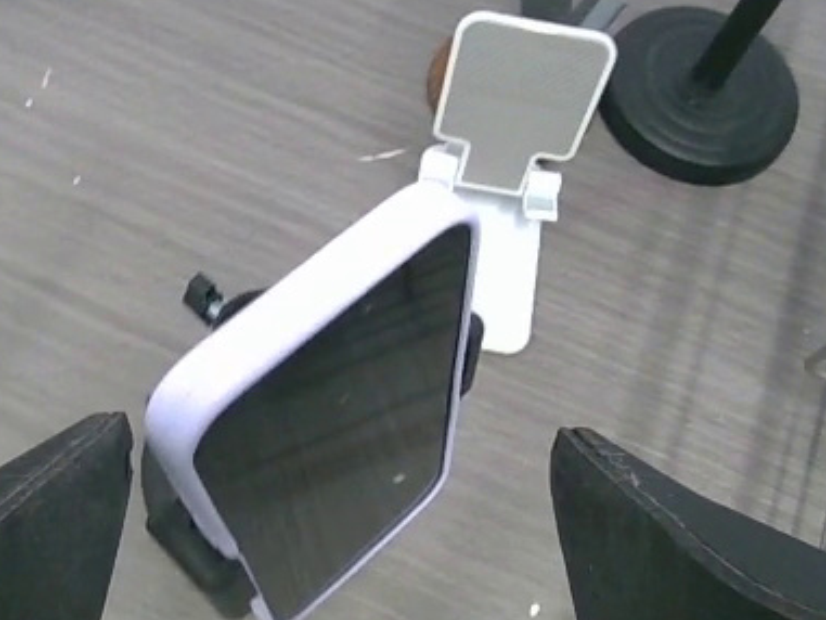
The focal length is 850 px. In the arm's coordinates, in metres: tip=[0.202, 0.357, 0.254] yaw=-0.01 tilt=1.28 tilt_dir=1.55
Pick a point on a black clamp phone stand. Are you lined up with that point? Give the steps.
Black clamp phone stand: at (202, 300)
Going straight down, the gripper lands at: (332, 534)
Error right in the picture ~ -0.038 m
Error up in the picture ~ 0.063 m
Picture right, in the arm's axes = (cos(yaw), sin(yaw)) = (cos(-0.01), sin(-0.01)) = (1.000, -0.010)
Picture up, in the arm's axes = (-sin(yaw), cos(yaw)) = (0.010, 1.000)
Move = error right * picture right + error up * picture up = -0.038 * (1.000, -0.010) + 0.063 * (0.010, 1.000) = (-0.037, 0.063) m
Goal = tip + move = (0.202, 0.357) + (-0.037, 0.063) = (0.165, 0.420) m
Distance to move = sqrt((-0.037)**2 + 0.063**2) = 0.073 m
Lined up (within 0.02 m)? 0.073 >= 0.02, so no
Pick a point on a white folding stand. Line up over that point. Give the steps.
White folding stand: at (525, 79)
Going straight down, the gripper lands at: (332, 534)
Error right in the picture ~ 0.077 m
Error up in the picture ~ 0.199 m
Picture right, in the arm's axes = (cos(yaw), sin(yaw)) = (cos(-0.01), sin(-0.01)) = (1.000, -0.010)
Picture up, in the arm's axes = (-sin(yaw), cos(yaw)) = (0.010, 1.000)
Move = error right * picture right + error up * picture up = 0.077 * (1.000, -0.010) + 0.199 * (0.010, 1.000) = (0.079, 0.198) m
Goal = tip + move = (0.202, 0.357) + (0.079, 0.198) = (0.281, 0.555) m
Distance to move = sqrt(0.079**2 + 0.198**2) = 0.213 m
Already lined up (within 0.02 m)? 0.213 >= 0.02, so no
